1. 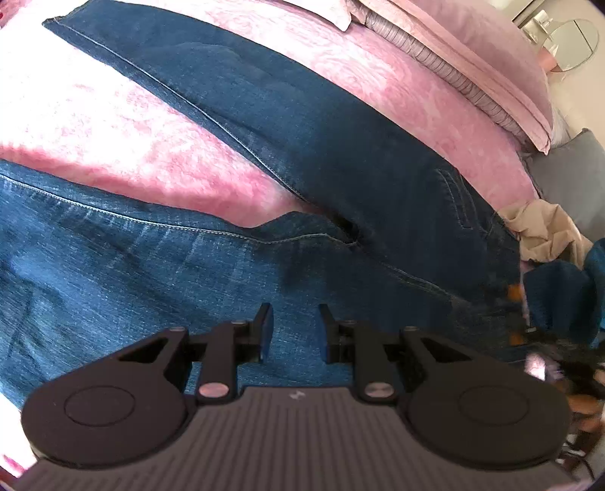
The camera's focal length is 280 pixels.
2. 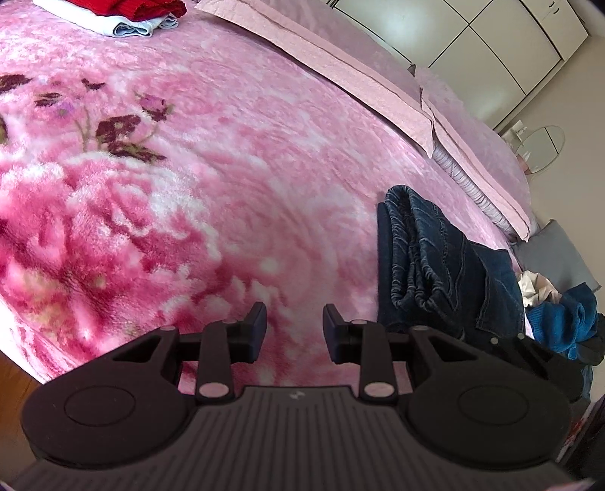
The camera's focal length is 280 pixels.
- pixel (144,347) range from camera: 81 mm
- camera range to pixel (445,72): 1765 mm
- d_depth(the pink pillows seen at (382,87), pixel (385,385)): 562 mm
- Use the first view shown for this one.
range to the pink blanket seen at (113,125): 206 mm
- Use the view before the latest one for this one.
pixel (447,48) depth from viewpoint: 470 mm
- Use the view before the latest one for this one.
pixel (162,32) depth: 259 mm
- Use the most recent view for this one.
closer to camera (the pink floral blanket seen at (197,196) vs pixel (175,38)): the pink floral blanket seen at (197,196)
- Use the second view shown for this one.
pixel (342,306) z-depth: 210 mm
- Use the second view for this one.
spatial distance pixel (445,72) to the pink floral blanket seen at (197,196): 2482 mm
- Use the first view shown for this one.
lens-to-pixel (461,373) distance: 63 mm
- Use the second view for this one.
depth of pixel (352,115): 580 mm
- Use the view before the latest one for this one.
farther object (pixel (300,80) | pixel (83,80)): pixel (300,80)
